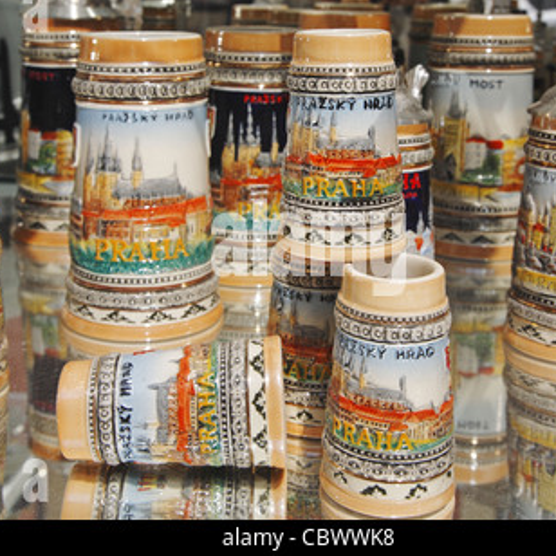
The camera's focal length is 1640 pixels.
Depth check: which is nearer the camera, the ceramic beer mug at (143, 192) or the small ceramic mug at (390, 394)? the small ceramic mug
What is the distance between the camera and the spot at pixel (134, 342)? 93.3 cm
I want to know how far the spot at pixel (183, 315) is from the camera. 94.2 cm
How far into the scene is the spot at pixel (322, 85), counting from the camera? 86.6 cm
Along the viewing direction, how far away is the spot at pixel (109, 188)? 91.6 cm
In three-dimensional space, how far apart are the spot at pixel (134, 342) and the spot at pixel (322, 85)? 18.7 cm
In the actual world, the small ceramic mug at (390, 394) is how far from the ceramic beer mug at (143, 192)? 21.6 cm
